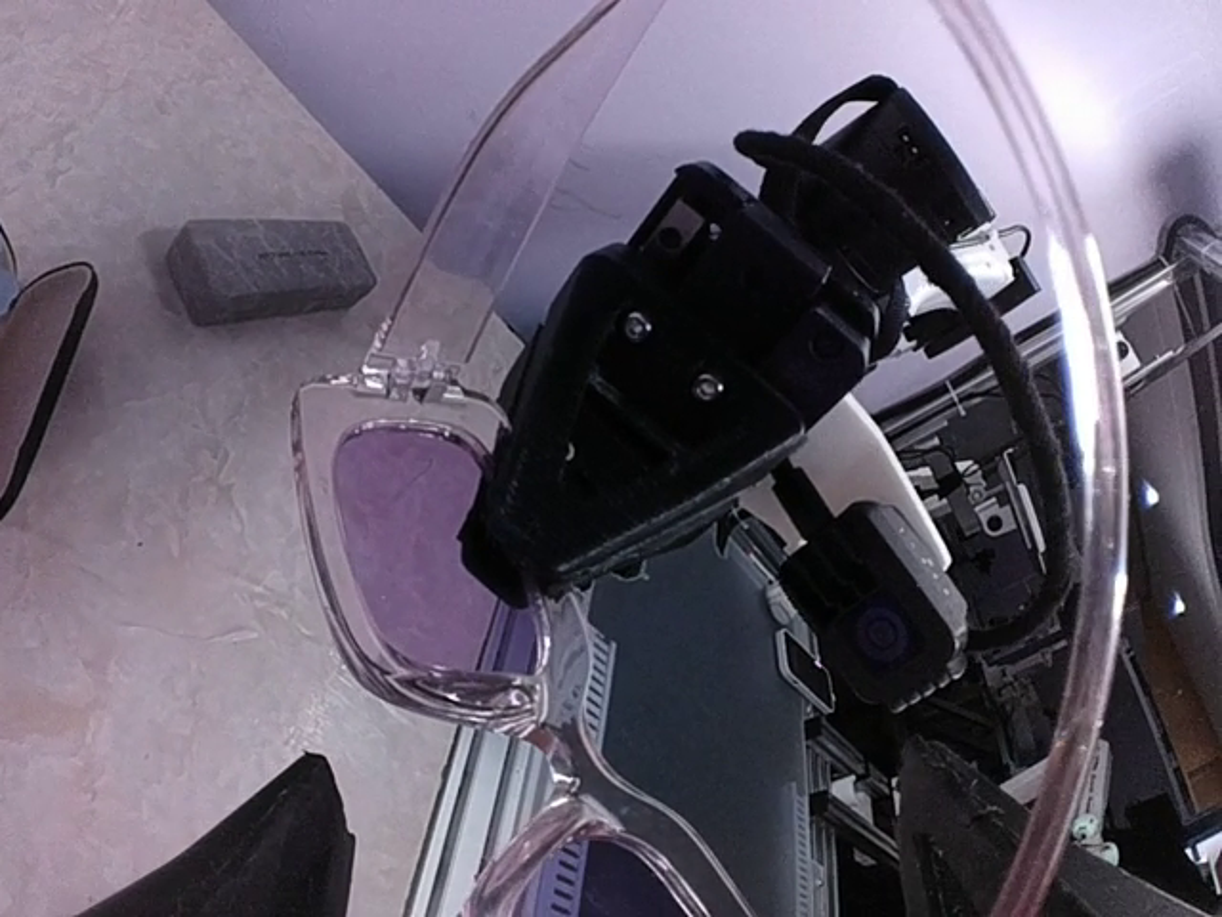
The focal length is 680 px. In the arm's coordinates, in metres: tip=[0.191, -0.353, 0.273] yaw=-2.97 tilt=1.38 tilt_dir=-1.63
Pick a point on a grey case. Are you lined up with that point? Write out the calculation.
Grey case: at (235, 268)
Spot straight below the gripper: (156, 865)
Offset right in the image ~ -0.106 m (measured parallel to the ground, though from here the point appears right of the landing spot)
Offset up in the image ~ 0.325 m
Image right, in the arm's axes = (cos(yaw), sin(yaw)) = (cos(-2.97), sin(-2.97)) = (-0.985, -0.171)
Image up, in the arm's axes = (-sin(yaw), cos(yaw)) = (0.171, -0.985)
Move = offset right * image right + offset up * image up = -0.106 * (-0.985, -0.171) + 0.325 * (0.171, -0.985) = (0.160, -0.302) m
New position = tip + move = (0.191, -0.353) + (0.160, -0.302) = (0.351, -0.655) m
Length of the move = sqrt(0.160**2 + (-0.302)**2) = 0.342 m
Lined up (within 0.02 m)? 0.342 >= 0.02, so no
